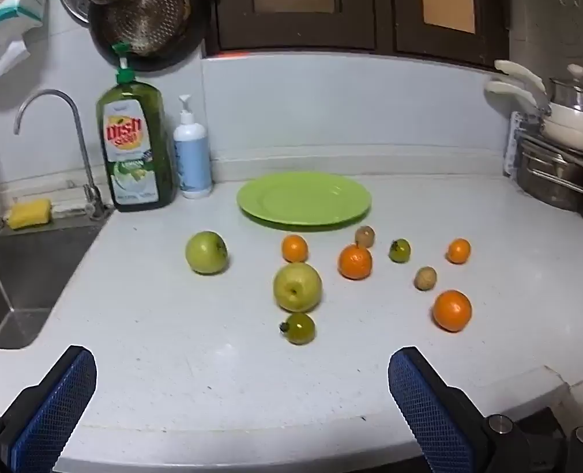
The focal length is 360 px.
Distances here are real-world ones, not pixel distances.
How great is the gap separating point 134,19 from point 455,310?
64.5 centimetres

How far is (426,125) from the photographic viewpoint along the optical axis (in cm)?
72.5

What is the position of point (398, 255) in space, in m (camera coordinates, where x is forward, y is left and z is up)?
(0.435, -0.135, -0.023)

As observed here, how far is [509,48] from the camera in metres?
0.72

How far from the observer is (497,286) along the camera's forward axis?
39.6 cm

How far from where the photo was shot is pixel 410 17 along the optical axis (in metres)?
0.66

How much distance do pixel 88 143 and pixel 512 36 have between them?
1.07 m

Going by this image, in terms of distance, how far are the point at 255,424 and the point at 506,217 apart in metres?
0.57

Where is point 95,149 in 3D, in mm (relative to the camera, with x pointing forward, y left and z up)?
(632, 396, 184)

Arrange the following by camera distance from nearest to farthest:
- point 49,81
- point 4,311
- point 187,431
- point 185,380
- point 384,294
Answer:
1. point 187,431
2. point 185,380
3. point 384,294
4. point 49,81
5. point 4,311

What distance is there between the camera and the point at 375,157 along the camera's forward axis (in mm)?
726

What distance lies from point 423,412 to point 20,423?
0.345 feet

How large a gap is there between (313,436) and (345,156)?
0.58m

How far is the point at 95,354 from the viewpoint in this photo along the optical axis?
292 millimetres

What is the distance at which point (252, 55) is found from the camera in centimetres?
60.8

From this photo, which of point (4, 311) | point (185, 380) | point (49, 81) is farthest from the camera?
point (4, 311)

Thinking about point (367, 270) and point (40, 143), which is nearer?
point (367, 270)

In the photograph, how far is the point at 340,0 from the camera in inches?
25.13

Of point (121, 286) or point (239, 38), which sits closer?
point (121, 286)

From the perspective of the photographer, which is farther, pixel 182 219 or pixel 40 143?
pixel 40 143

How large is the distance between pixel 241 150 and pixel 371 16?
1.379 feet

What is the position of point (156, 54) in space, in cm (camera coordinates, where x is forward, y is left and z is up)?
(54.3, 23.1, 33.1)

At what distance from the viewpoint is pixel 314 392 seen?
0.889 feet
